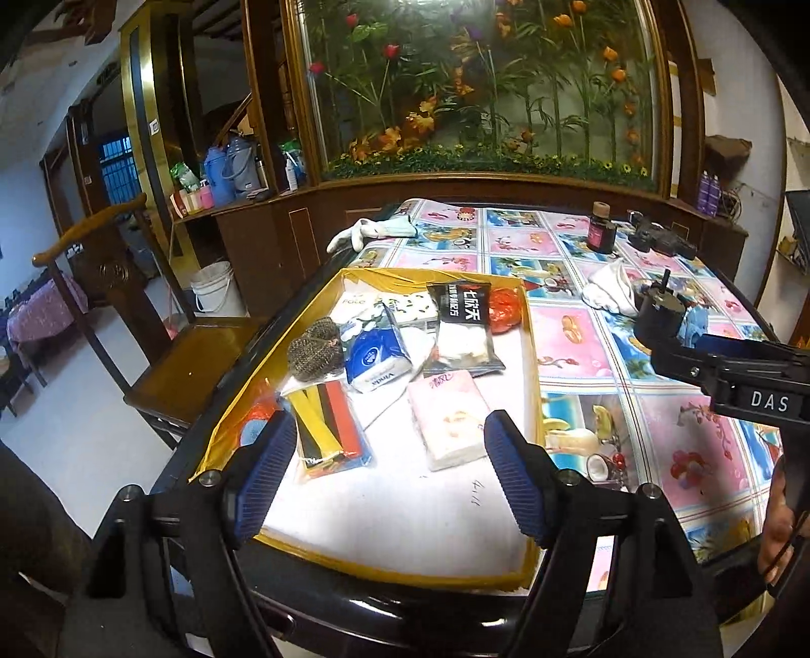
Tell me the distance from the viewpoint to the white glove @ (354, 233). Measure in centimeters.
About 56.0 centimeters from the camera.

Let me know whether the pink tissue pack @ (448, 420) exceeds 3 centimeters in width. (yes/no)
Yes

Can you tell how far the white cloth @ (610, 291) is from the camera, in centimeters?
32.7 centimeters from the camera.

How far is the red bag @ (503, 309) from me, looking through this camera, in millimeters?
About 317 millimeters from the camera.

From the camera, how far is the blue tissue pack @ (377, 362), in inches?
It's 10.4 inches away.

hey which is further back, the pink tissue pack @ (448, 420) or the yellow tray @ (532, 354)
The yellow tray is more distant.

